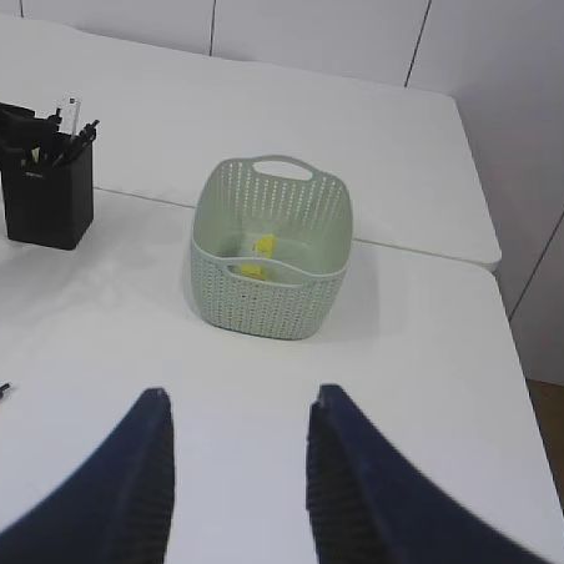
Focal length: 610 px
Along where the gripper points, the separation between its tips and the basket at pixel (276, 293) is 0.394 metres.
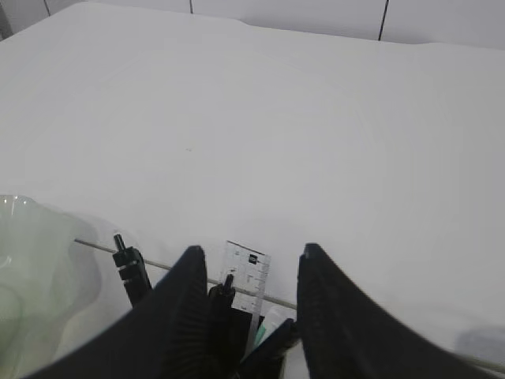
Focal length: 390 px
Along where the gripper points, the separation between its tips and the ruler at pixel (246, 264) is 0.078 metres.
